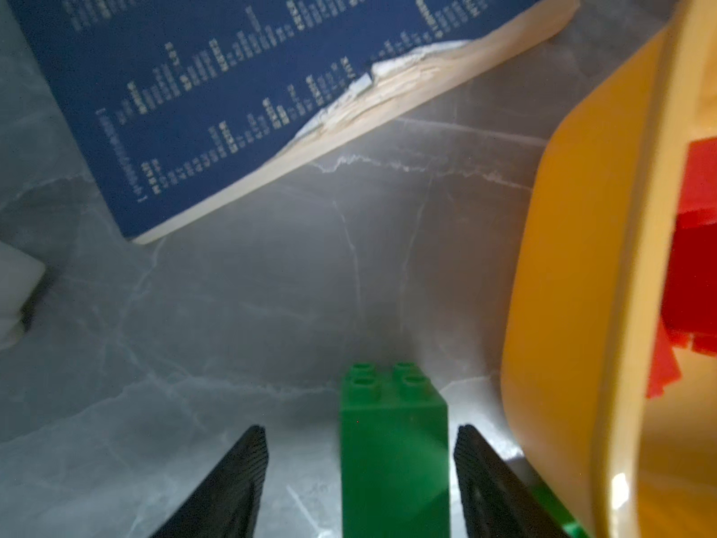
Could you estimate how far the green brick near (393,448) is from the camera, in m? approx. 0.085 m
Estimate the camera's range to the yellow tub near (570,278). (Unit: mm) approx. 77 mm
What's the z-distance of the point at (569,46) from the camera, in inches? approx. 4.8 in
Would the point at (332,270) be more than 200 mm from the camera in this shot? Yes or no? no
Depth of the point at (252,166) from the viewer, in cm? approx. 10.6 cm
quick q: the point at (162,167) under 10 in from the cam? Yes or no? yes
